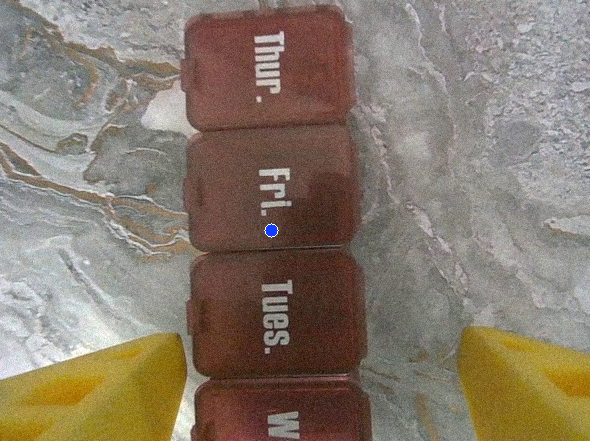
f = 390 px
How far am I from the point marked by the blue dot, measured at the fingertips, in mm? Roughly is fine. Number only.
31
